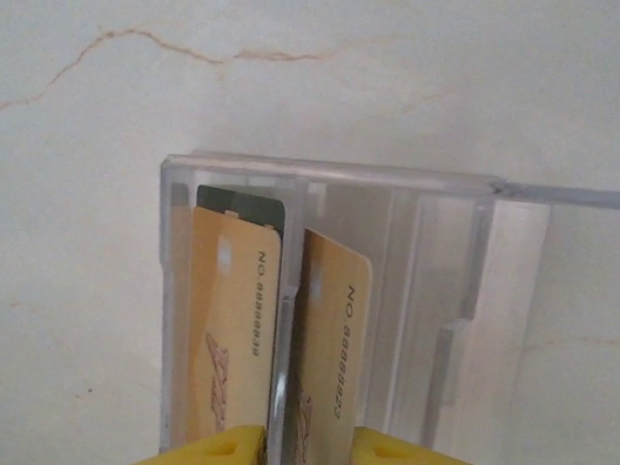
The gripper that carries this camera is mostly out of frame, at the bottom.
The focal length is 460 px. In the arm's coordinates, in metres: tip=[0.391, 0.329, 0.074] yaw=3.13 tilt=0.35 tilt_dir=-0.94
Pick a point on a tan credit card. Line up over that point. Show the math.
Tan credit card: pixel (330, 375)
Going straight down, the gripper lands at: (305, 446)
Offset right in the picture: about 0.006 m
Offset up in the picture: about 0.017 m
Picture right, in the arm's axes = (cos(yaw), sin(yaw)) = (cos(3.13), sin(3.13)) = (-1.000, 0.012)
Picture up, in the arm's axes = (-sin(yaw), cos(yaw)) = (-0.012, -1.000)
Move = offset right * picture right + offset up * picture up = 0.006 * (-1.000, 0.012) + 0.017 * (-0.012, -1.000) = (-0.006, -0.017) m
Target = tip + move = (0.391, 0.329) + (-0.006, -0.017) = (0.385, 0.312) m
Length of the move = sqrt((-0.006)^2 + (-0.017)^2) = 0.018 m
Lined up before moving (within 0.02 m)? 0.018 < 0.02, so yes
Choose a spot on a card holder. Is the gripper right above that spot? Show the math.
Card holder: pixel (395, 294)
Going straight down, the gripper lands at: (305, 446)
Offset right in the picture: about 0.016 m
Offset up in the picture: about 0.020 m
Picture right, in the arm's axes = (cos(yaw), sin(yaw)) = (cos(3.13), sin(3.13)) = (-1.000, 0.012)
Picture up, in the arm's axes = (-sin(yaw), cos(yaw)) = (-0.012, -1.000)
Move = offset right * picture right + offset up * picture up = 0.016 * (-1.000, 0.012) + 0.020 * (-0.012, -1.000) = (-0.016, -0.020) m
Target = tip + move = (0.391, 0.329) + (-0.016, -0.020) = (0.375, 0.309) m
Length of the move = sqrt((-0.016)^2 + (-0.020)^2) = 0.026 m
Lined up (within 0.02 m)? 0.026 >= 0.02, so no
